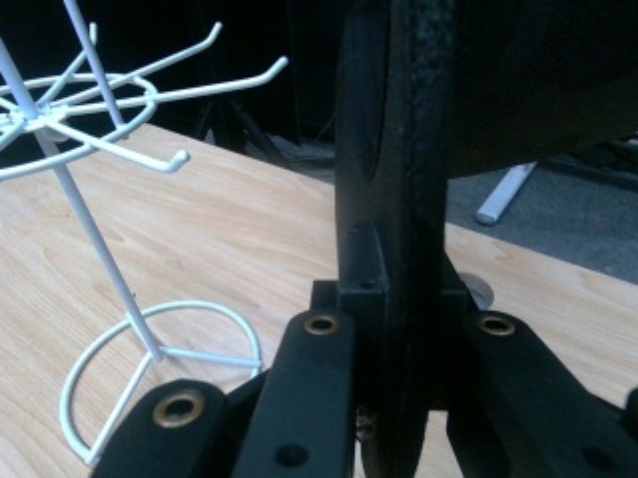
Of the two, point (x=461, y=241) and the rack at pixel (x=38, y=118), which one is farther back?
point (x=461, y=241)
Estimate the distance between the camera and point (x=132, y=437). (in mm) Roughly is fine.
55 mm
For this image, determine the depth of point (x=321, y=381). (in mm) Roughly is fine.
60 mm
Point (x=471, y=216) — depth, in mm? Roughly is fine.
1448 mm
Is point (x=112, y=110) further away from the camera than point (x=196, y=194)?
no
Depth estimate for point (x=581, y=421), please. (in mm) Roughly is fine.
52 mm
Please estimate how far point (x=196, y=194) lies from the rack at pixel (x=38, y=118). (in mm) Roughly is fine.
330 mm
